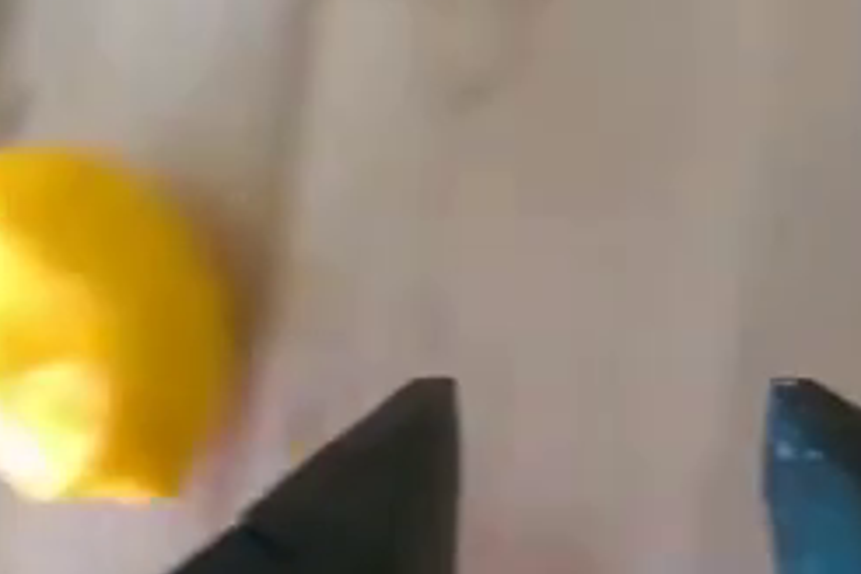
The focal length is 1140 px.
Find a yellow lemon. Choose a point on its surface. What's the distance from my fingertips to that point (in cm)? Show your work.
Where the fingertips would meet: at (627, 438), depth ≈ 11.0 cm
Yellow lemon: at (75, 313), depth ≈ 18.7 cm
Forward = object depth − fingertip depth = 18.7 − 11.0 = 7.7 cm
Right of the fingertips ≈ -8.4 cm
Down from the fingertips ≈ -0.7 cm
Total distance = √(forward² + right² + down²) = √(7.7² + (-8.4)² + (-0.7)²) = 11.4 cm
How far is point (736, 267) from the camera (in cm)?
20.1
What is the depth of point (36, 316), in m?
0.187
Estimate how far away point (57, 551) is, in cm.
23.8
